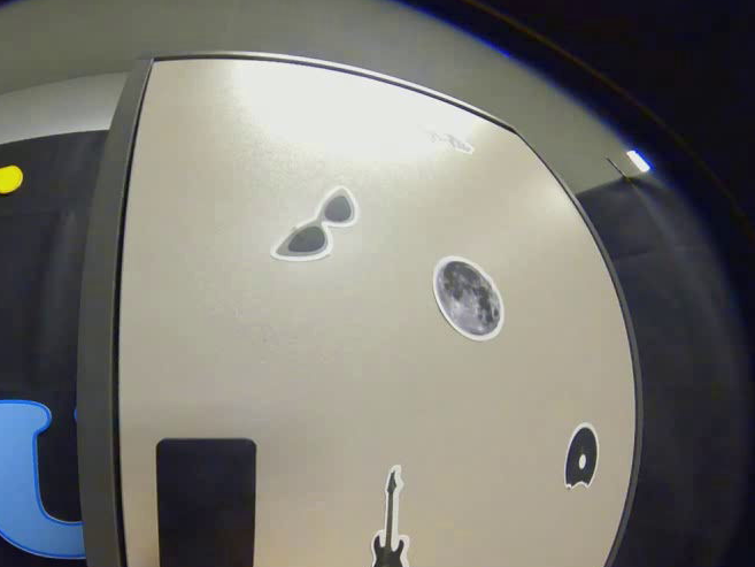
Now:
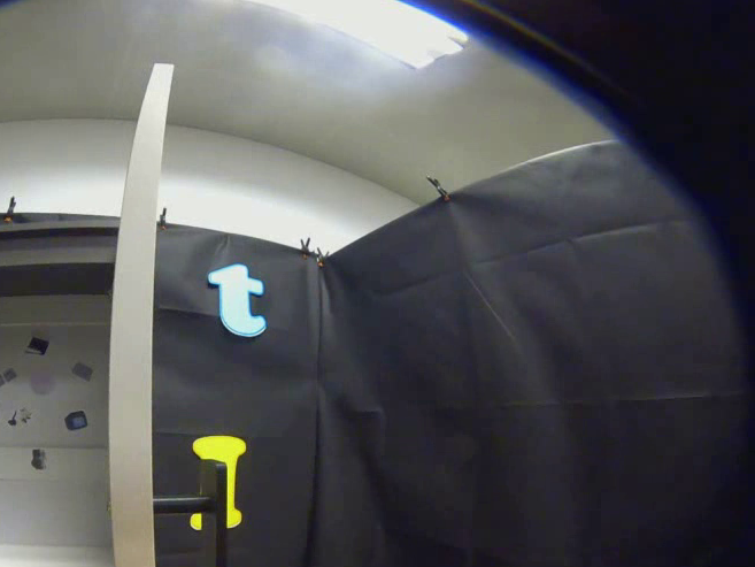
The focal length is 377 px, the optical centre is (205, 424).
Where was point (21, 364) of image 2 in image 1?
hidden
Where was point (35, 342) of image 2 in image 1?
hidden
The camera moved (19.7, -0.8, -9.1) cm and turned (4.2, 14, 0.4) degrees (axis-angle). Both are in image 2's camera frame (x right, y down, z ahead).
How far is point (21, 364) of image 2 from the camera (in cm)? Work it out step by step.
Match in image 1: hidden, so can't triangulate
Estimated depth: about 70.2 cm
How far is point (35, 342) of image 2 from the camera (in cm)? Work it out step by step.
Match in image 1: hidden, so can't triangulate
Estimated depth: about 71.0 cm
